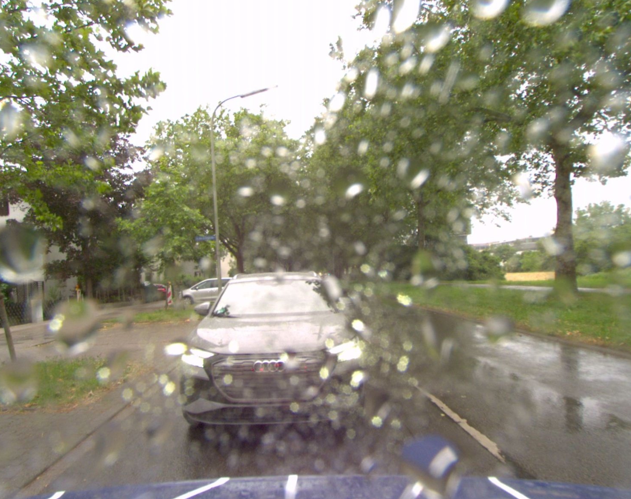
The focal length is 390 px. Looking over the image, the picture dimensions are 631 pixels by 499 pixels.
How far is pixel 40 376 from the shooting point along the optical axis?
5158 millimetres

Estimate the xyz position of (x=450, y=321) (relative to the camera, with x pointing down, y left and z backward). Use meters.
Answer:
(2.54, -4.64, -13.75)

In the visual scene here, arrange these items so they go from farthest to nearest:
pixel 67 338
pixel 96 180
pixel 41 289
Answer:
1. pixel 41 289
2. pixel 67 338
3. pixel 96 180

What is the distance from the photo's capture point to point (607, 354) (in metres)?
7.18

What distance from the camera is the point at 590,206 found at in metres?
76.4

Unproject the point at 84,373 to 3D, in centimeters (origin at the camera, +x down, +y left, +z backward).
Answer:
(215, 402, -635)

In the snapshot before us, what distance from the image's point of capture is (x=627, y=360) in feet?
22.1

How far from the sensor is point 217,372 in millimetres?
3271

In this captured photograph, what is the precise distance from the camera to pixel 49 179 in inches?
238

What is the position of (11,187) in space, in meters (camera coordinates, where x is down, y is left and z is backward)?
(-1.00, 4.98, -6.14)

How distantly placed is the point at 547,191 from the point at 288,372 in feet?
65.9

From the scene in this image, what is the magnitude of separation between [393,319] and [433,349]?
18.8 feet

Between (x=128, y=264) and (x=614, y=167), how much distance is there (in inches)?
1019

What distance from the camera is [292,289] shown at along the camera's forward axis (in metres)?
5.14

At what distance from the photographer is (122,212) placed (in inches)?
862

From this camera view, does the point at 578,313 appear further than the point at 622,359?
Yes

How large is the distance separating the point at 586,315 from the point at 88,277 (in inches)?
911

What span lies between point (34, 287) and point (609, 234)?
190 feet

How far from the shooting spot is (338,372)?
3.65 meters

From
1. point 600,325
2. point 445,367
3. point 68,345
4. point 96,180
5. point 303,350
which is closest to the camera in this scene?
point 303,350

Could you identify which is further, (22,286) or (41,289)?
(41,289)

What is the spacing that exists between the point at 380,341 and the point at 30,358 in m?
8.23

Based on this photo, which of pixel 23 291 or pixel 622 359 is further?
pixel 23 291
